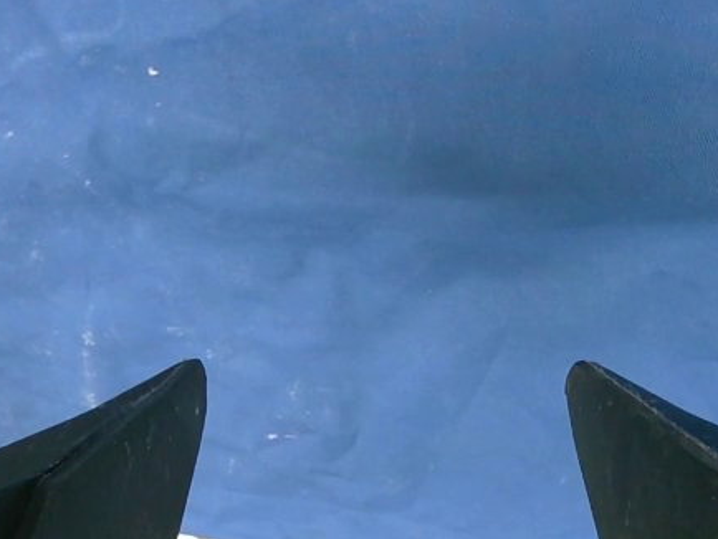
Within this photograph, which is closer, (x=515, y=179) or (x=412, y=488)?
(x=515, y=179)

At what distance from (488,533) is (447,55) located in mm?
205

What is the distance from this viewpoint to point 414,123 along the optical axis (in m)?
0.181

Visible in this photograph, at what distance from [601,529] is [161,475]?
0.084 meters

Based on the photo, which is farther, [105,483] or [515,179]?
[515,179]

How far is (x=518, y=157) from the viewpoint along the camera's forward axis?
179 mm

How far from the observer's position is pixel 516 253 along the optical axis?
0.199 metres

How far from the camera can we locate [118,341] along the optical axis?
27.4cm

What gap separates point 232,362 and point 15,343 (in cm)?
10.3

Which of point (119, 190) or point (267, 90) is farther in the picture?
point (119, 190)

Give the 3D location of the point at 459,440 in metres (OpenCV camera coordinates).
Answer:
(0.040, 0.068, 0.256)

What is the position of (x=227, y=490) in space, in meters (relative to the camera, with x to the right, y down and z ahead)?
(-0.064, 0.108, 0.316)

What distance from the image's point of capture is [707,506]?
0.264 ft

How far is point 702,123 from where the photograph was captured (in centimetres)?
16.1

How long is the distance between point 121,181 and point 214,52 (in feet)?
0.190

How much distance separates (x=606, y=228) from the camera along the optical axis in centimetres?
18.5

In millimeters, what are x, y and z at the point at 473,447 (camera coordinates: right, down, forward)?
(46, 71, 256)

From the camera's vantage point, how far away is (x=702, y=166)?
167 millimetres

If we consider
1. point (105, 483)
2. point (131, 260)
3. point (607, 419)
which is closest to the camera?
point (105, 483)

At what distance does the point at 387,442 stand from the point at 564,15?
0.580 feet

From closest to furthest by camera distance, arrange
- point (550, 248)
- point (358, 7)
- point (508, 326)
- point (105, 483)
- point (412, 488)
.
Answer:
1. point (105, 483)
2. point (358, 7)
3. point (550, 248)
4. point (508, 326)
5. point (412, 488)

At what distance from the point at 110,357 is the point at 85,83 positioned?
4.98 inches

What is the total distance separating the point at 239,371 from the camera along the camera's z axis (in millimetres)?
267
